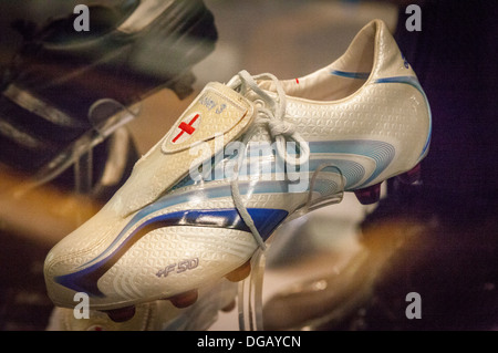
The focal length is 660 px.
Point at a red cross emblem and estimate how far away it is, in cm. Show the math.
Position in the image: (186, 128)
Edges: (172, 142), (199, 115)
Span in the image = sqrt((199 - 172)^2 + (142 - 115)^2) = 38 px
True span: about 2.5 cm
Distance = focal length * true span / span in the image = 660 * 2.5 / 38 = 43.4 cm
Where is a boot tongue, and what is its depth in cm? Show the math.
Position in the image: (185, 146)
Edges: (115, 210), (241, 95)
Span in the image = sqrt((241 - 115)^2 + (210 - 95)^2) = 171 px
True span: about 11.0 cm
Distance = focal length * true span / span in the image = 660 * 11.0 / 171 = 42.5 cm
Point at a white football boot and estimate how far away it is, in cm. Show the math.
Position in the image: (248, 176)
Edges: (49, 292), (414, 73)
Span in the image = sqrt((414 - 49)^2 + (292 - 73)^2) = 426 px
True span: about 27.7 cm
Distance = focal length * true span / span in the image = 660 * 27.7 / 426 = 42.9 cm
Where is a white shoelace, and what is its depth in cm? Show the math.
Position in the image: (275, 128)
Edges: (259, 246), (268, 73)
Span in the image = sqrt((268 - 259)^2 + (246 - 73)^2) = 173 px
True span: about 11.3 cm
Distance = focal length * true span / span in the image = 660 * 11.3 / 173 = 43.1 cm
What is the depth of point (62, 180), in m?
0.476
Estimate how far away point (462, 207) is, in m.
0.491
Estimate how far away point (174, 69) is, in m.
0.468
